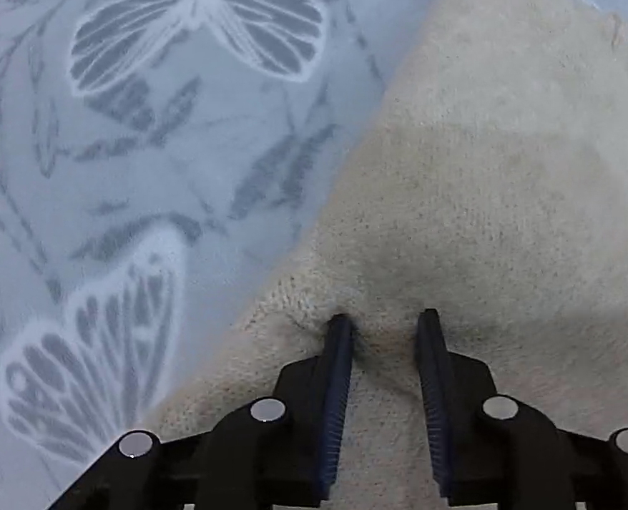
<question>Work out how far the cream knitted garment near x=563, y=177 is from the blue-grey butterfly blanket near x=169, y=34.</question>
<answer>Approx. 16.8 cm</answer>
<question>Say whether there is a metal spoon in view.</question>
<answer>No, there is no metal spoon in view.</answer>
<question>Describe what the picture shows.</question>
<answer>Two black gripper fingers are at a cream knitted fabric that lies on a blue-grey cloth patterned with butterflies and leaves.</answer>
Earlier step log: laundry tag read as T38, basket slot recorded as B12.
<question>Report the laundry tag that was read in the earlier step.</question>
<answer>The tag was T38.</answer>
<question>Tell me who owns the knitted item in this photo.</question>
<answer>The photo can't show who owns it, so I can't tell.</answer>
